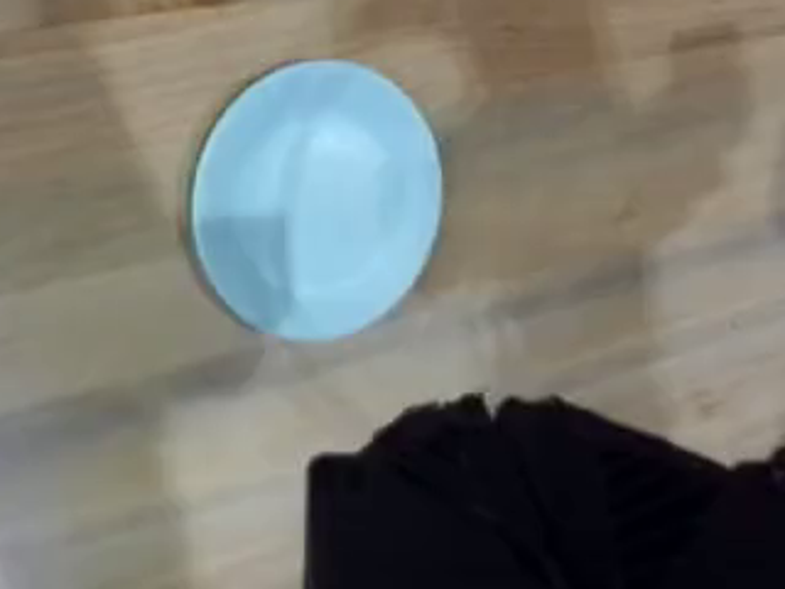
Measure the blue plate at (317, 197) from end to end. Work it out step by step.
Physical size ≈ 11.7 cm
Edges: (314, 60), (314, 342)
Size in pixels = 342 − 60 = 282 px
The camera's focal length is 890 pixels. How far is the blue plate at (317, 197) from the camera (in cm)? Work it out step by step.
Distance from the camera = focal length × physical size / size in pixels = 890 × 11.7 / 282 = 36.9 cm
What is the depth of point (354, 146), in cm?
37.4
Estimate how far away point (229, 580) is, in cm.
41.2
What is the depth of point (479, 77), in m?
0.397
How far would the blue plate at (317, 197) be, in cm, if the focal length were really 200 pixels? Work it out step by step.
Distance from the camera = focal length × physical size / size in pixels = 200 × 11.7 / 282 = 8.3 cm
